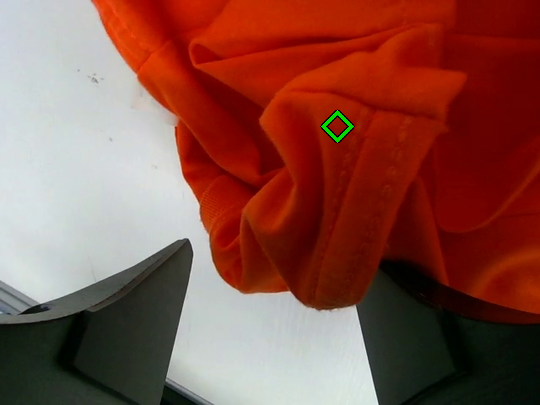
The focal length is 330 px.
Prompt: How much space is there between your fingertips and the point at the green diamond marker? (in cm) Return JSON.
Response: {"result_cm": 8.5}

